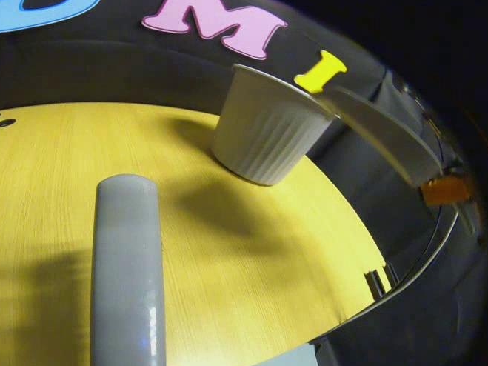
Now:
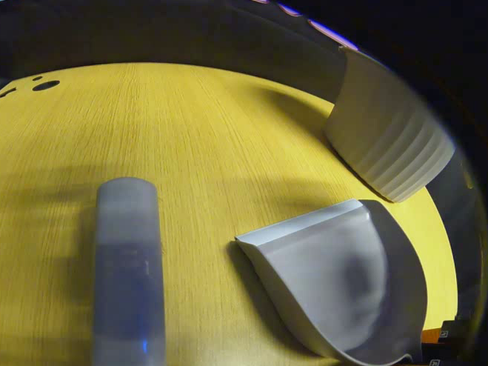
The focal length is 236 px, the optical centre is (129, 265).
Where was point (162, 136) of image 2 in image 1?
[90, 158]
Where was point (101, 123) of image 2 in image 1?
[50, 151]
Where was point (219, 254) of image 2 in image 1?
hidden
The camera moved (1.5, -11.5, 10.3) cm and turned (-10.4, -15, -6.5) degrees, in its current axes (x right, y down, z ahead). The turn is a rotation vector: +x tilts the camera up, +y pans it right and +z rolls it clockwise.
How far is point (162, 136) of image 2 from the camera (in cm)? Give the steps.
In image 1: (90, 158)
Lens distortion: too large to triangulate
Depth by eye ≈ 22.1 cm
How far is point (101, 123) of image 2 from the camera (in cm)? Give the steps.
In image 1: (50, 151)
Lens distortion: too large to triangulate
Depth by eye ≈ 23.8 cm
